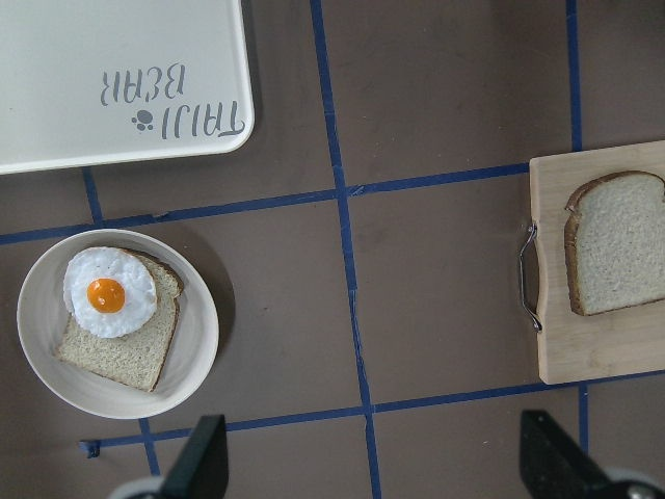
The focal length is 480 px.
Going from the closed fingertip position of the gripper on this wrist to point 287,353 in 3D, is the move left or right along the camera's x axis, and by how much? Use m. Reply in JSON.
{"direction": "left", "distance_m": 0.062}

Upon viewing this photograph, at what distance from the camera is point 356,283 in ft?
1.65

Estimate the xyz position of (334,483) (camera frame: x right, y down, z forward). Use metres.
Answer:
(-0.001, 0.267, 0.549)

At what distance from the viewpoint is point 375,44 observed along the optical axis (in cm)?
45.6

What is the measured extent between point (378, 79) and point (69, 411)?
1.574 feet

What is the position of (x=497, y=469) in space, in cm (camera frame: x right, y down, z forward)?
(18.5, 25.0, 54.9)

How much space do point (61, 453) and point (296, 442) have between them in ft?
0.86

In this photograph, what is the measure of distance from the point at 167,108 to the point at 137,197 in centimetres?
9.2

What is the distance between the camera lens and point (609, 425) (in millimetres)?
539

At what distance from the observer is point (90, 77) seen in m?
0.46

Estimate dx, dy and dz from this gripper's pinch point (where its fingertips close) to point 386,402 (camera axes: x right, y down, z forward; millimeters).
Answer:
(44, 110, 370)

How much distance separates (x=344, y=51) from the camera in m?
0.46

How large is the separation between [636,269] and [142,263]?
1.590ft

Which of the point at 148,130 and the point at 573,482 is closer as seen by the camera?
the point at 573,482

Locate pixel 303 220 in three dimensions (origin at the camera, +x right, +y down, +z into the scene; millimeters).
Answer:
(-31, -29, 488)

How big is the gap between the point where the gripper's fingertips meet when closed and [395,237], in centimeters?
34.4

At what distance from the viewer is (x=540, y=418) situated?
0.444ft

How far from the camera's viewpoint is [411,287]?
504 mm

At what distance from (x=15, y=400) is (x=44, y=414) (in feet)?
0.11

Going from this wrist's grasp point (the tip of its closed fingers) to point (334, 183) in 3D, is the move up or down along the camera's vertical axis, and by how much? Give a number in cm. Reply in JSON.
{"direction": "up", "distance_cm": 12.3}

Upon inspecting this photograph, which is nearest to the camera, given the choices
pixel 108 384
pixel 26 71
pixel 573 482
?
pixel 573 482

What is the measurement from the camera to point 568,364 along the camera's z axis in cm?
50.8

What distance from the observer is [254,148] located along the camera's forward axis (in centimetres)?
47.4

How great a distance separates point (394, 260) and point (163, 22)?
0.32 meters

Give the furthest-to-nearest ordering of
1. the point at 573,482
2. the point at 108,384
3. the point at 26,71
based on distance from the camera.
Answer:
the point at 108,384
the point at 26,71
the point at 573,482

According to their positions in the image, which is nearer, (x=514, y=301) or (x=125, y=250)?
(x=125, y=250)

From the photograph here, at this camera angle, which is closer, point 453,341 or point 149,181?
point 149,181
